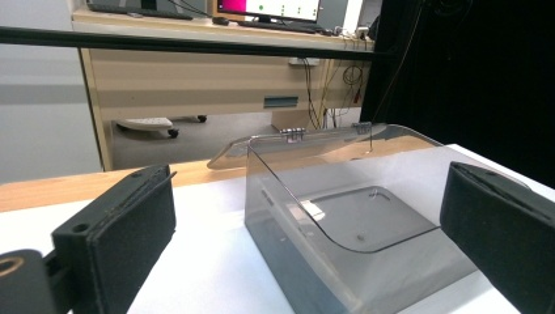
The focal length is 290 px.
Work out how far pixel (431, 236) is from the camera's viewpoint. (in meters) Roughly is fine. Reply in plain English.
0.19 metres or so.

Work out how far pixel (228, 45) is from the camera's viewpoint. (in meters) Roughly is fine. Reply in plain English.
1.00 metres or so.

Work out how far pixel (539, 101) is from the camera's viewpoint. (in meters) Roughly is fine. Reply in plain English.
1.01 metres or so.

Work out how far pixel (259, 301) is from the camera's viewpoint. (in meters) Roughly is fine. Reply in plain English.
0.24 metres or so.

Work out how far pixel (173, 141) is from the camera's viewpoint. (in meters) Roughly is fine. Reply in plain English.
1.84 metres or so.

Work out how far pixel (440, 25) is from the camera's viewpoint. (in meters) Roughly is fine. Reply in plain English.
1.30 metres or so.

